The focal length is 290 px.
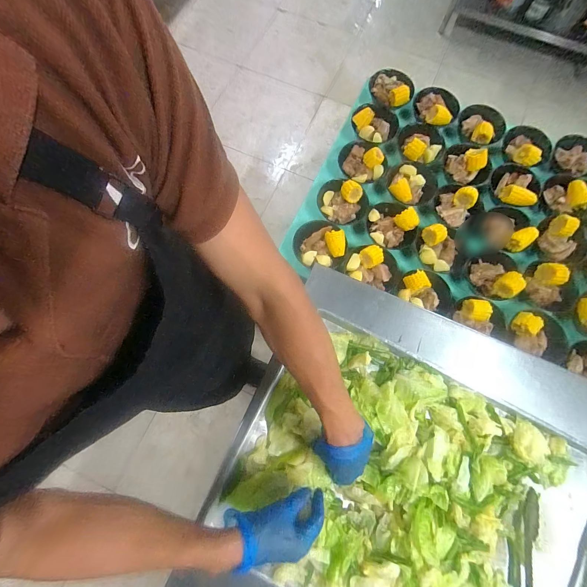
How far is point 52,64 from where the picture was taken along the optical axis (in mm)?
131

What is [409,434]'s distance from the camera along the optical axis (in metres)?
0.521

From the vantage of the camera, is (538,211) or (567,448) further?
(538,211)

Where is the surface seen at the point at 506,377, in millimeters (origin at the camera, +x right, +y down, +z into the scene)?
(447, 178, 614)

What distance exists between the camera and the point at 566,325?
2.350ft

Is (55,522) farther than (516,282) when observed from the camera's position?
No

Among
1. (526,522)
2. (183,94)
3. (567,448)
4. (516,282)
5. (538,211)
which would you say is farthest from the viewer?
(538,211)

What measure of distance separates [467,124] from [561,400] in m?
0.784

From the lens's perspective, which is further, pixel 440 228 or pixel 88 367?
pixel 440 228

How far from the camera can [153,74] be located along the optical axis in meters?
0.164

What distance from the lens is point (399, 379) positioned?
559 mm

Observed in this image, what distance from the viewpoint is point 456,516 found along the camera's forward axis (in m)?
0.478

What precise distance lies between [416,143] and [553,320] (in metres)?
0.580

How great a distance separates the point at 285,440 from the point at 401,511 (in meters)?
0.230

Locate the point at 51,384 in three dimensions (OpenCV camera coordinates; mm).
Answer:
(-151, 57, 177)

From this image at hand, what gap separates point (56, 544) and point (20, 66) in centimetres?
44.9

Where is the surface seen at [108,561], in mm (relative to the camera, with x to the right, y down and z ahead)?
(-216, 313, 332)

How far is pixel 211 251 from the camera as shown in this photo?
0.256 meters

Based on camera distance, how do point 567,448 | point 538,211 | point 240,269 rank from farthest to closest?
1. point 538,211
2. point 567,448
3. point 240,269

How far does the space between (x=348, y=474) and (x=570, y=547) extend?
455 millimetres

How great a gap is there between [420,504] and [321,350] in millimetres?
357

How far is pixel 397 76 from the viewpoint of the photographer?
889mm

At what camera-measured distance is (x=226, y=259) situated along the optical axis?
266 millimetres
